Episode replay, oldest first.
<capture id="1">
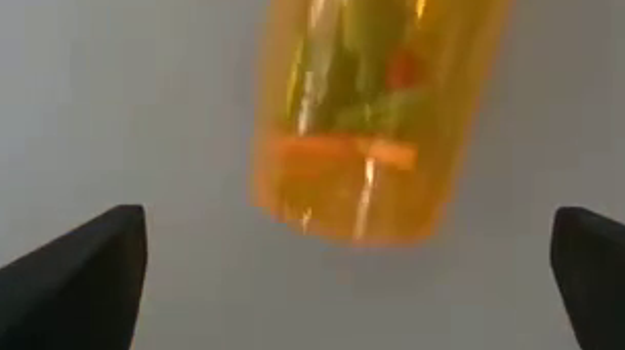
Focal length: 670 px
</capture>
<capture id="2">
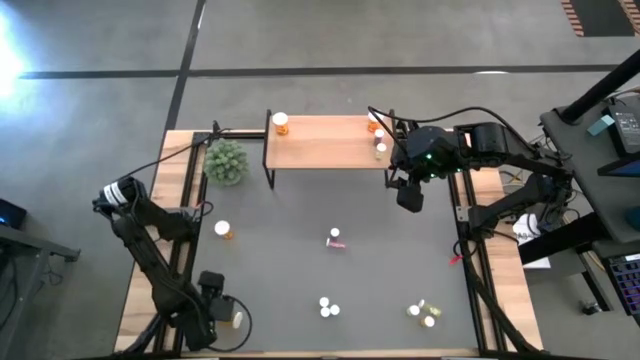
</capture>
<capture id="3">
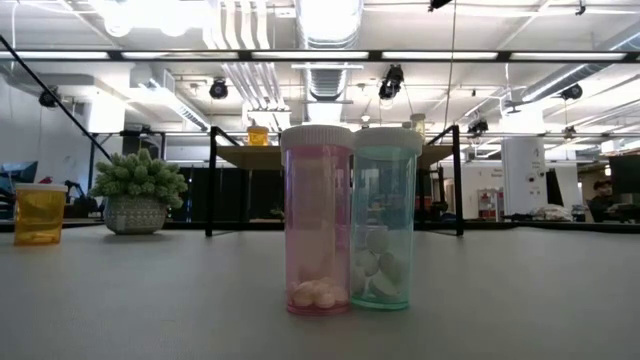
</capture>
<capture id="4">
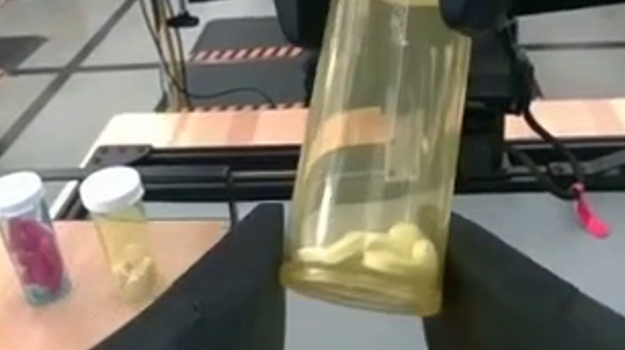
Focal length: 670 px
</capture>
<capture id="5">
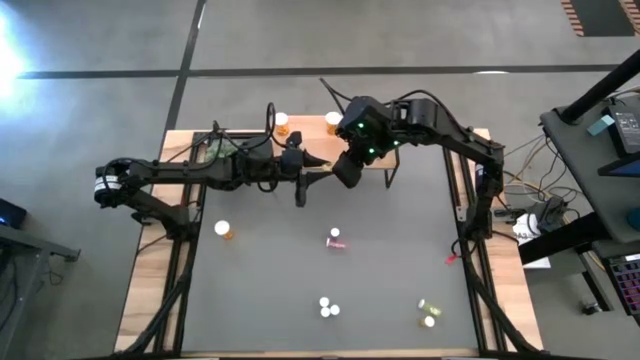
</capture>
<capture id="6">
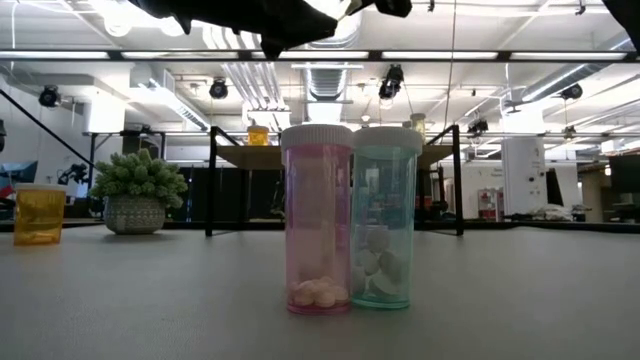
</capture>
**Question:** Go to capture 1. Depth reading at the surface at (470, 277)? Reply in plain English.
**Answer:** About 15.8 centimeters from the camera.

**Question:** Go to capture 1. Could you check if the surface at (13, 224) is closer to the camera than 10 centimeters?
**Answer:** No

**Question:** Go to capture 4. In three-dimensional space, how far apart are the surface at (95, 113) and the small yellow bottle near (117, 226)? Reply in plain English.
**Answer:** roughly 242.6 centimeters

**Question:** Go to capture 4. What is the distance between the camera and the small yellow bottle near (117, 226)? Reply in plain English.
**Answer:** Maybe 29.9 centimeters.

